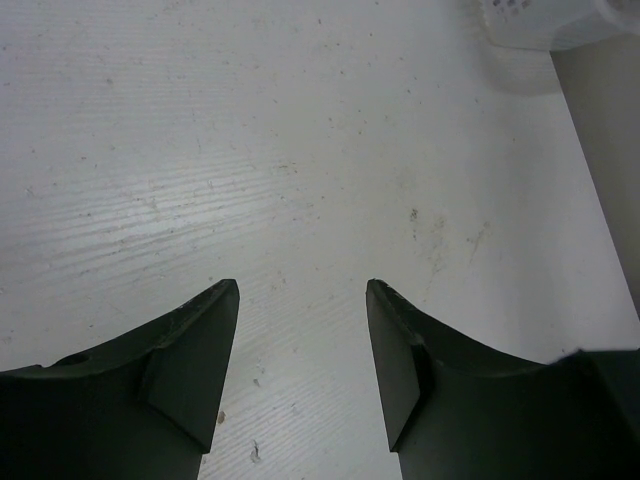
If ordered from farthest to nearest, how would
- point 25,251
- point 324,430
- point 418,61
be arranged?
1. point 418,61
2. point 324,430
3. point 25,251

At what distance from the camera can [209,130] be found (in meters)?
0.22

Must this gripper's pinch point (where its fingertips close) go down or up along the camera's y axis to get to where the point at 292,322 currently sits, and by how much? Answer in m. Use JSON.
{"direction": "down", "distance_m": 0.028}

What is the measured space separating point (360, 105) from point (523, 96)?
27.3 cm

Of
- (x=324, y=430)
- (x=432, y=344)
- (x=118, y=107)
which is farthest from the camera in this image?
(x=324, y=430)

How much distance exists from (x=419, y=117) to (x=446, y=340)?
28.4 cm

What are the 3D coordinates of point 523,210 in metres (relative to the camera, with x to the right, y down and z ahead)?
(0.219, -0.036, 0.403)

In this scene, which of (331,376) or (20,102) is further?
(331,376)

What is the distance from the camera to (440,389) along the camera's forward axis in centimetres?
6.6

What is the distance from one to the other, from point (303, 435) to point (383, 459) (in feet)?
0.21

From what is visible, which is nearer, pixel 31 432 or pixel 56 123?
pixel 31 432

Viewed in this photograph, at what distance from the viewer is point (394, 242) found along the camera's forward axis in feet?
0.94

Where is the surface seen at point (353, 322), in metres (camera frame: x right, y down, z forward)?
(0.027, 0.050, 0.254)

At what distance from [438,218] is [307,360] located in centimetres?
16.7

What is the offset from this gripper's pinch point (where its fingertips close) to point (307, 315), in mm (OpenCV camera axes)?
(2, 25, 85)

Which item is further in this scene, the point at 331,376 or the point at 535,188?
the point at 535,188

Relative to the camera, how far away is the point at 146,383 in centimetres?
7.3

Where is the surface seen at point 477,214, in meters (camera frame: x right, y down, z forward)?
(0.151, -0.028, 0.355)

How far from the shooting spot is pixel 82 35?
190 mm

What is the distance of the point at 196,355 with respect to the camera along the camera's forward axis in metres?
0.10

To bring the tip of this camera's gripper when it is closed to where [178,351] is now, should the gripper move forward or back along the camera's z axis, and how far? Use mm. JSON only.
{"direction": "back", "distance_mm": 60}

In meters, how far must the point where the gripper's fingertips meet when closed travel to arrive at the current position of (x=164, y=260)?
0.08

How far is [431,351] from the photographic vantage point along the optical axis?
78mm

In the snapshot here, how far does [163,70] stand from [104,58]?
29 millimetres

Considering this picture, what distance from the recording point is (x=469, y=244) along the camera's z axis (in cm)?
33.9

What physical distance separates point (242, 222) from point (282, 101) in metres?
0.09

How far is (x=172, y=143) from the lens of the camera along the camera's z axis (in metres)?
0.21
